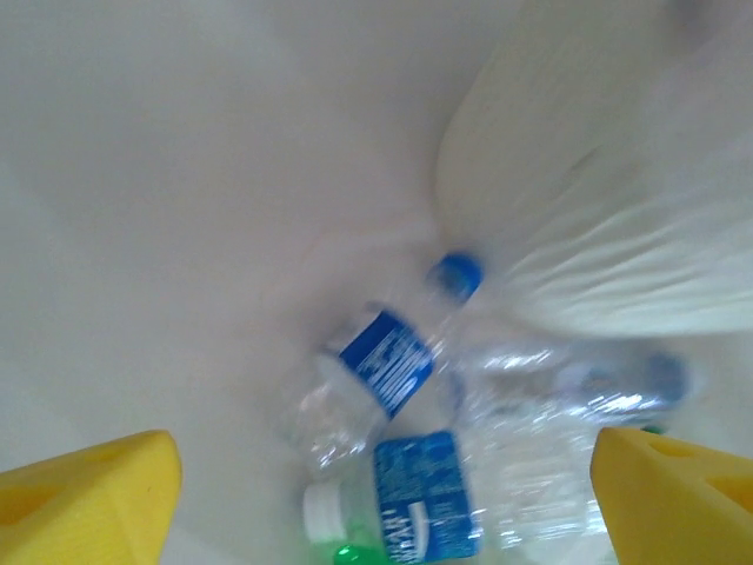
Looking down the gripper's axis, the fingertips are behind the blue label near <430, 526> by 3 inches.
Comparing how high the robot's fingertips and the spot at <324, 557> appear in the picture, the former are higher.
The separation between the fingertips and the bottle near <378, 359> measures 6 inches.
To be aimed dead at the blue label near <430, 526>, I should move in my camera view down.
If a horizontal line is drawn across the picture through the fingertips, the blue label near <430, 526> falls below it.
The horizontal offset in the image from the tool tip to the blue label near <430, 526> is 1 inch to the right.
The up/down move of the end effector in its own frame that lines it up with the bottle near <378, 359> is 3 inches down.
